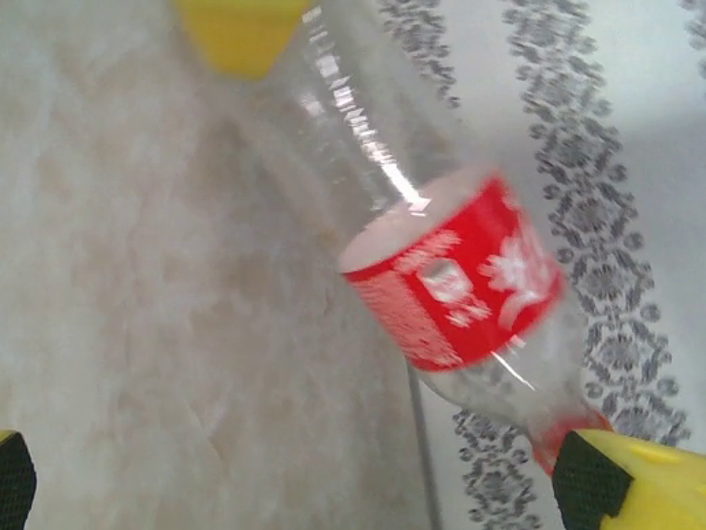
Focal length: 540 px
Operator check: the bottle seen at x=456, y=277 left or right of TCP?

Right.

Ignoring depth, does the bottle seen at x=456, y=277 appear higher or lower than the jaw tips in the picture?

Higher.

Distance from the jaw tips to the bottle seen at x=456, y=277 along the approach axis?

About 0.078 metres.

